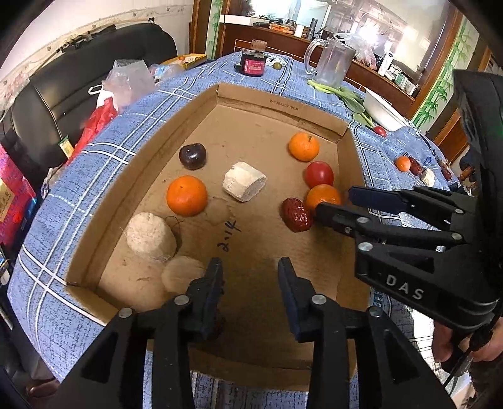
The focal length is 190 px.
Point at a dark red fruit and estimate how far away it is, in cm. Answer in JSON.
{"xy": [295, 216], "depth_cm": 15.9}
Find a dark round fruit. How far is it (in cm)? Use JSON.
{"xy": [192, 155], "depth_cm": 17.2}
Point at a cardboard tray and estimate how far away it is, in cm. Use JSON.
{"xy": [250, 125], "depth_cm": 24.3}
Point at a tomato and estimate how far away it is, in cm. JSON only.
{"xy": [318, 172], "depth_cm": 18.3}
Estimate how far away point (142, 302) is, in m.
0.116
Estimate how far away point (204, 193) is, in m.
0.151
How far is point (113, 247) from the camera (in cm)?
12.9
